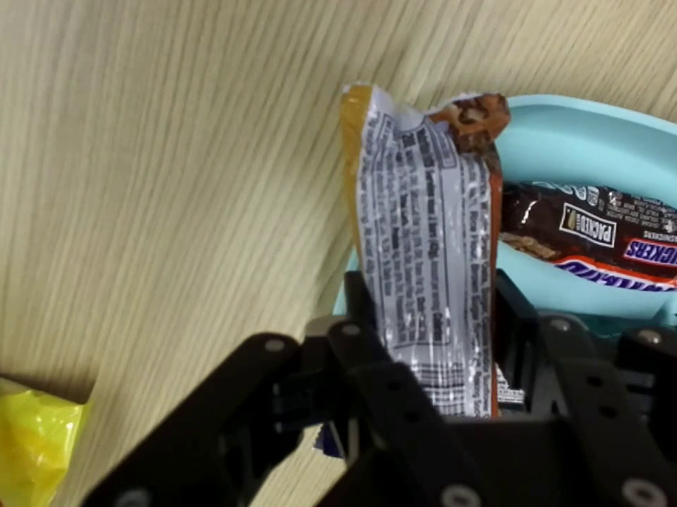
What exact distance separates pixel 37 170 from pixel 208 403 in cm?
16.0

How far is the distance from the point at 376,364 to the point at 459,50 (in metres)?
0.15

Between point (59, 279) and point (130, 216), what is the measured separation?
1.80 inches

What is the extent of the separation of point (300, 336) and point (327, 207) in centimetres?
6.6

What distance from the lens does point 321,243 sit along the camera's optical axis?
230 millimetres

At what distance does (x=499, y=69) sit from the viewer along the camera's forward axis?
207 millimetres

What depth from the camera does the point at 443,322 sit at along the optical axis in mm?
153

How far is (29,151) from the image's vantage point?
206 mm

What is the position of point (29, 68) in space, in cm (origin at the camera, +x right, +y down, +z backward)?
(-11.7, -7.0, -19.5)

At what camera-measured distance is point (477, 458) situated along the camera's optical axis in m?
0.09

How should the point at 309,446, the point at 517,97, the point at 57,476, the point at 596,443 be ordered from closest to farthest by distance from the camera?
1. the point at 596,443
2. the point at 517,97
3. the point at 57,476
4. the point at 309,446

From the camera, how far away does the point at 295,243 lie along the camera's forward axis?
22.9cm

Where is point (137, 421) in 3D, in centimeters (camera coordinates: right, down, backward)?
(-10.2, 8.6, -26.1)

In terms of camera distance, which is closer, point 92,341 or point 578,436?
point 578,436

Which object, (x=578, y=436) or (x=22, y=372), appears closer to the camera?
(x=578, y=436)

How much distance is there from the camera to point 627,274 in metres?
0.22

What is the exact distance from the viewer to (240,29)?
0.20 m
